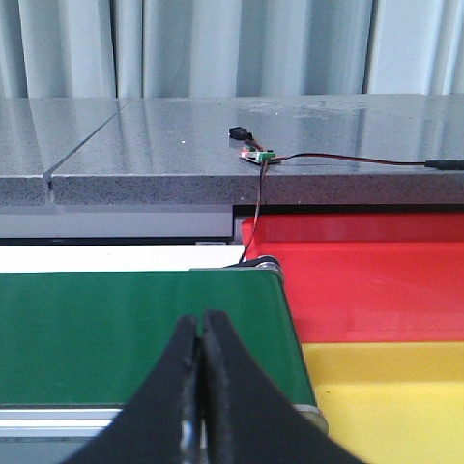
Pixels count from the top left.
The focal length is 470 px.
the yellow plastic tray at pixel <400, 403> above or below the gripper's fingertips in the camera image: below
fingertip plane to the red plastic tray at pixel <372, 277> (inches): 14.6
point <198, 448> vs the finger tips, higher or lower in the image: lower
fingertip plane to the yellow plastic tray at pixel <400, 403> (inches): 7.3
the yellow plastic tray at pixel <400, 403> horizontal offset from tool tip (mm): 145 to the right
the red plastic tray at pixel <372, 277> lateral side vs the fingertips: right
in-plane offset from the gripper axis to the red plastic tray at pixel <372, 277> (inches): 7.3 to the right, then 6.7 down
